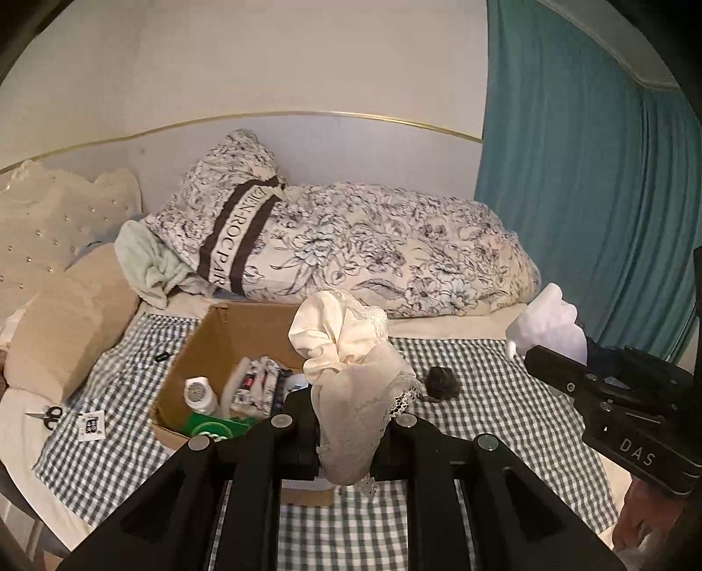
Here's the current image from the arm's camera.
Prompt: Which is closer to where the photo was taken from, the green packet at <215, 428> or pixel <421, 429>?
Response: Pixel <421, 429>

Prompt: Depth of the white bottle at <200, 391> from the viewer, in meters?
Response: Approximately 0.32 m

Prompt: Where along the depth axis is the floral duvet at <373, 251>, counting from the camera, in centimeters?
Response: Approximately 67 cm

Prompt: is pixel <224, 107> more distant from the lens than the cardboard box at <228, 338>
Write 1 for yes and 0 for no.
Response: 1

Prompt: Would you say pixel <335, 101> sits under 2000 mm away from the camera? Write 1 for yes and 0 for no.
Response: 1

